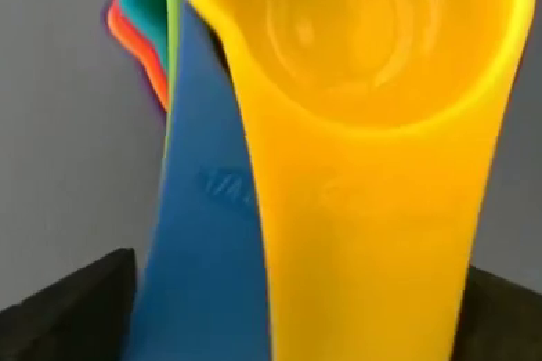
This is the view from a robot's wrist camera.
sideways move needed to align with the yellow measuring cup @ (372,25)?
=> 1.2 cm right
vertical offset of the yellow measuring cup @ (372,25) from the tool axis in the end effector's frame?
=> 5.6 cm up
